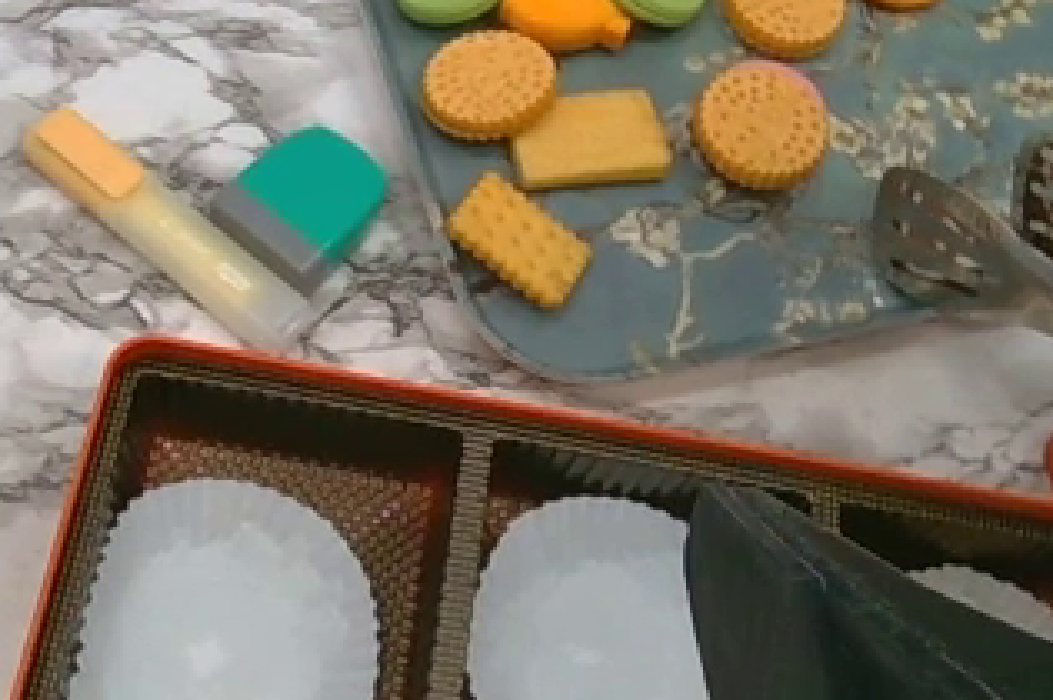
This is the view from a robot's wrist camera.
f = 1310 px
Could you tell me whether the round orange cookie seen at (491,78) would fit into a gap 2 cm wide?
No.
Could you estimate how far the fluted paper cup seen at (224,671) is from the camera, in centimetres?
Roughly 37.5 cm from the viewpoint.
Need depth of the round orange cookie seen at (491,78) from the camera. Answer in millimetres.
Its depth is about 464 mm.
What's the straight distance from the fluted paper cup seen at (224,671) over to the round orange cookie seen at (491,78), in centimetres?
It comes to 22.5 cm.
